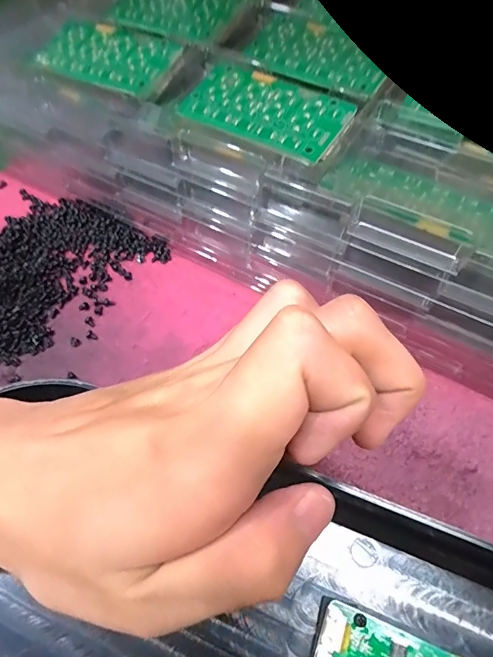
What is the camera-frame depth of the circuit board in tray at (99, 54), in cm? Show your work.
Opposite edges: (49, 40), (171, 75)
Actual size across the view ~ 8.0 cm
Size in the image = sqrt((171 - 49)**2 + (75 - 40)**2) = 127 px
Focal length ~ 430 px
Depth = focal length * actual size / size in the image = 430 * 8.0 / 127 = 27.1 cm
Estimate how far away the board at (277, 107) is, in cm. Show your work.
Opposite edges: (194, 88), (337, 136)
Actual size across the view ~ 8.5 cm
Size in the image = sqrt((337 - 194)**2 + (136 - 88)**2) = 151 px
Depth = focal length * actual size / size in the image = 430 * 8.5 / 151 = 24.2 cm
